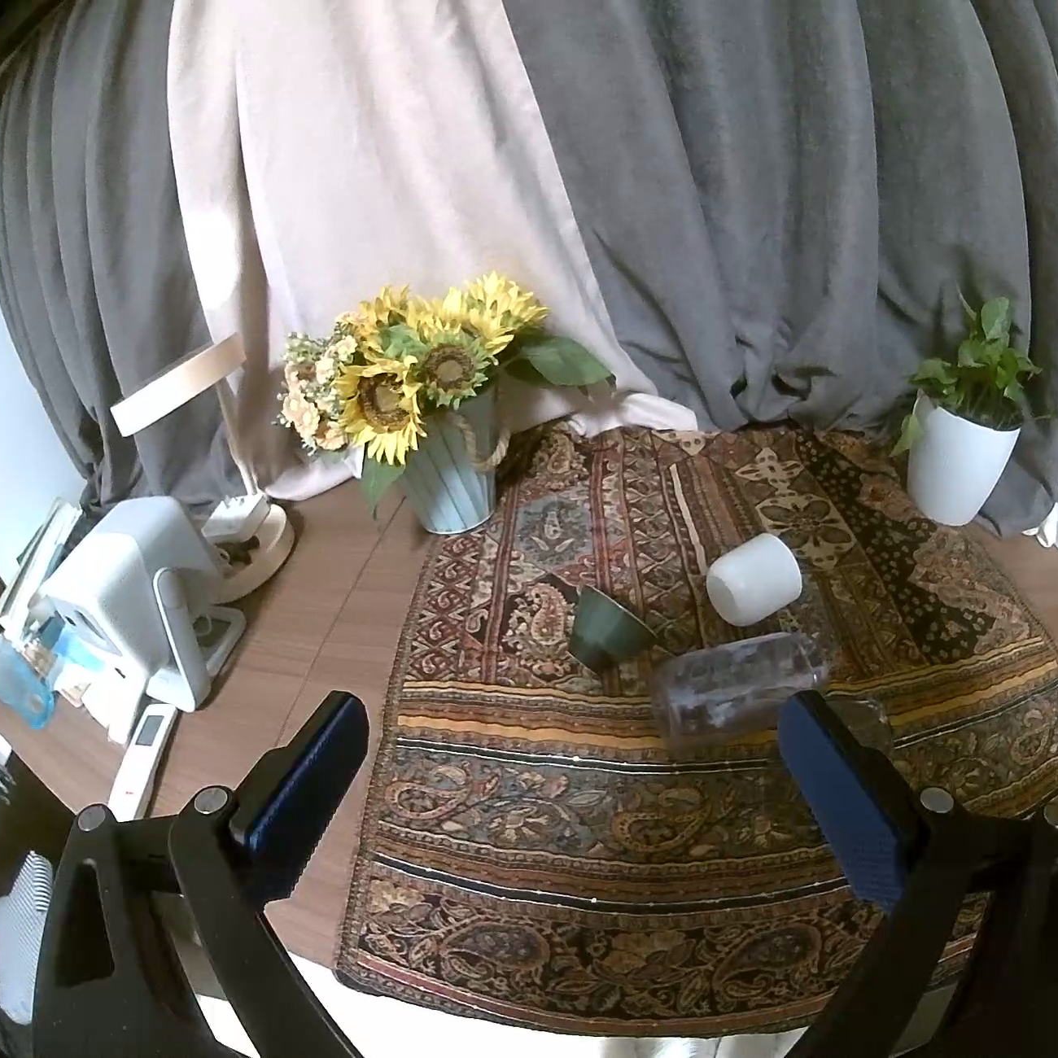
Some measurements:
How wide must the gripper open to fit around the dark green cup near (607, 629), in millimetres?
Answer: approx. 59 millimetres
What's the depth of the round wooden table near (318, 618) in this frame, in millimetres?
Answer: approx. 486 millimetres
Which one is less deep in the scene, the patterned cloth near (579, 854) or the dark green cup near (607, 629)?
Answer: the patterned cloth
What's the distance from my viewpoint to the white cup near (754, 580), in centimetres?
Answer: approx. 39.4 centimetres
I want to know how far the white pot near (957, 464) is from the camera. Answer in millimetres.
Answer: approx. 433 millimetres
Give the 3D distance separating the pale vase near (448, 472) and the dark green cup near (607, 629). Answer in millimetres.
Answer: approx. 247 millimetres
